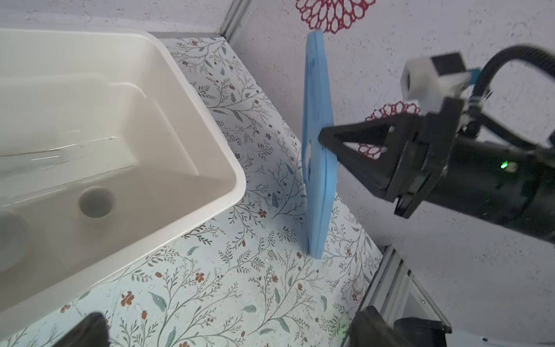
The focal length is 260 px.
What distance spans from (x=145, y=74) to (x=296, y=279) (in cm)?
40.9

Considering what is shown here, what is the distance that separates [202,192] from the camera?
32.1 centimetres

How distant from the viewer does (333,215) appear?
0.664 m

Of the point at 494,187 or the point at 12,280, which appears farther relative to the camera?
the point at 12,280

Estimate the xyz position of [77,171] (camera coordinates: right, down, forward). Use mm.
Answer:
(-288, -3, 337)

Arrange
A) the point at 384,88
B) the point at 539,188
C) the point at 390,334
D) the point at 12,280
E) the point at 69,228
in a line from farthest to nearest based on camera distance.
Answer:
the point at 384,88 → the point at 69,228 → the point at 12,280 → the point at 539,188 → the point at 390,334

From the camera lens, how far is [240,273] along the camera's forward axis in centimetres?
42.9

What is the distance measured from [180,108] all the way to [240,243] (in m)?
0.244

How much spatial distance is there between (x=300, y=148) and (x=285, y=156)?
0.076 m

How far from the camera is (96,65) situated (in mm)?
287

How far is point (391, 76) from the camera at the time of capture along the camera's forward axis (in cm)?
64.3

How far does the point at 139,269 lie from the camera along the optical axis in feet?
1.089

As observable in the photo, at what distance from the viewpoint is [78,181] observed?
332 mm

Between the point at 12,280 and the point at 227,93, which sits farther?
the point at 227,93

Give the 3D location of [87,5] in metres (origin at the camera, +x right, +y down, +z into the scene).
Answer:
(-0.368, -0.306, 0.460)

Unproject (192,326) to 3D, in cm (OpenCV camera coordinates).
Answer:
(-11.8, 19.6, 34.2)

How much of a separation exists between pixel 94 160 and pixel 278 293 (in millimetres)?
360

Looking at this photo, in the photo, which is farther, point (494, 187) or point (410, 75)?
point (410, 75)

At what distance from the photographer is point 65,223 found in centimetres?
29.9

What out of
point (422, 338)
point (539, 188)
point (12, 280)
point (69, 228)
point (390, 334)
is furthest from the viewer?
point (422, 338)

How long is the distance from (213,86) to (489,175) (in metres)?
0.539

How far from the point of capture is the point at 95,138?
374mm

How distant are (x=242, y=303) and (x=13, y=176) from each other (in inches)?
14.07
